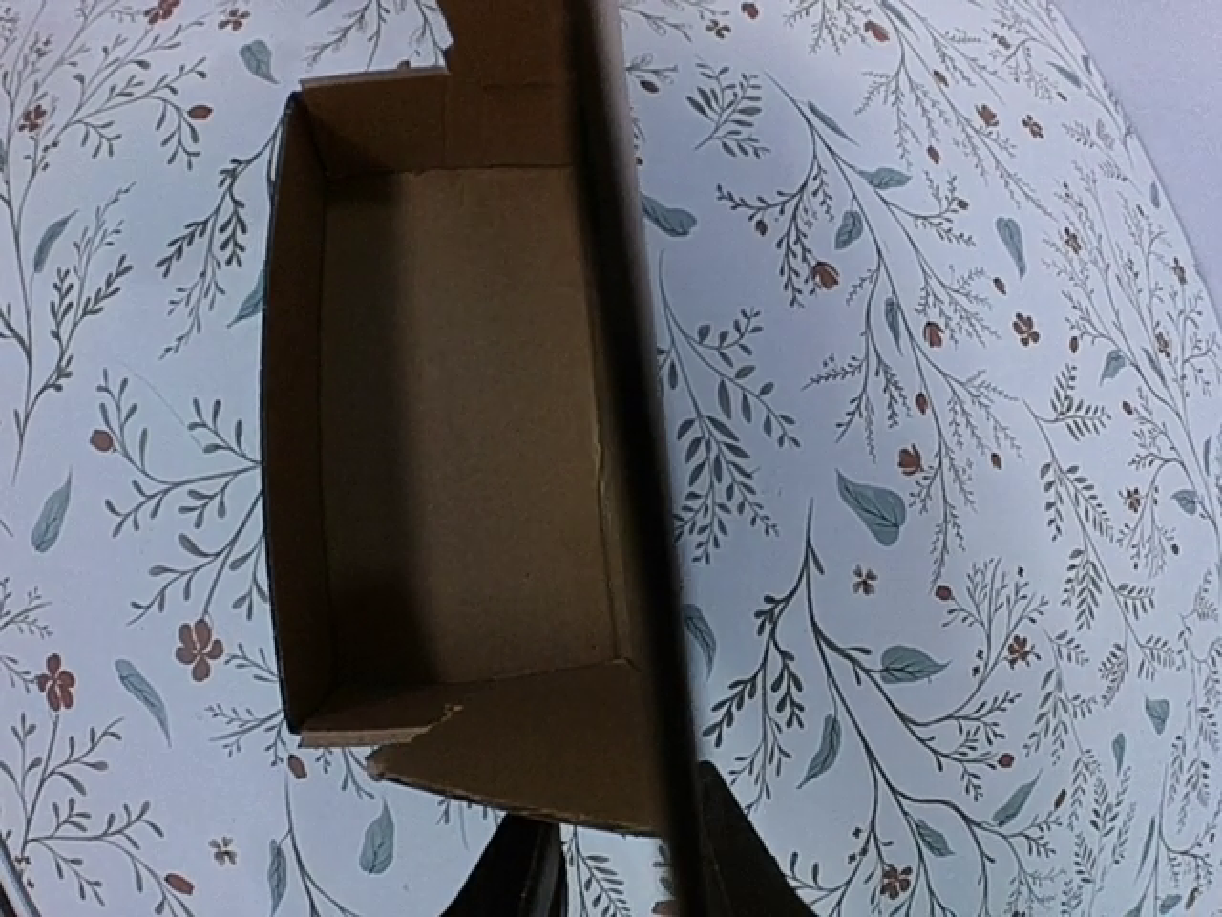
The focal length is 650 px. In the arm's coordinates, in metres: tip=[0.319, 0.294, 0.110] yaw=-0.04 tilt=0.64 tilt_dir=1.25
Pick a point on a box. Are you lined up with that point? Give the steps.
Box: pixel (472, 545)
Where the gripper would land if lowered vertically: (581, 727)
Error right in the image ~ -0.025 m
Error up in the image ~ 0.043 m
Image right, in the arm's axes = (cos(yaw), sin(yaw)) = (cos(-0.04), sin(-0.04)) = (0.999, -0.040)
Image up, in the arm's axes = (-sin(yaw), cos(yaw)) = (0.040, 0.999)
Move = error right * image right + error up * image up = -0.025 * (0.999, -0.040) + 0.043 * (0.040, 0.999) = (-0.023, 0.044) m
Target = tip + move = (0.319, 0.294) + (-0.023, 0.044) = (0.296, 0.338) m
Distance to move = sqrt((-0.023)**2 + 0.044**2) = 0.050 m
Lined up (within 0.02 m)? 0.050 >= 0.02, so no
